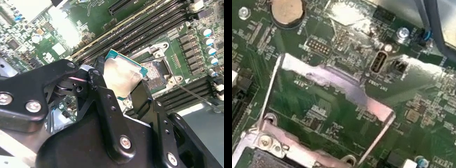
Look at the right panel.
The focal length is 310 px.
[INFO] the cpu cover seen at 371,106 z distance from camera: 7.7 inches
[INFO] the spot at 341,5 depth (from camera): 8.0 inches
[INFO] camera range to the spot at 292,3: 7.7 inches
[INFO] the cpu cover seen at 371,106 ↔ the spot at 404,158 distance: 1.5 inches
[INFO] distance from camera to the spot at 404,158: 7.6 inches
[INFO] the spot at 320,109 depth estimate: 7.6 inches
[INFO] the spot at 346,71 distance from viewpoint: 7.8 inches
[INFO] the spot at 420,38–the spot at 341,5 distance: 2.1 inches
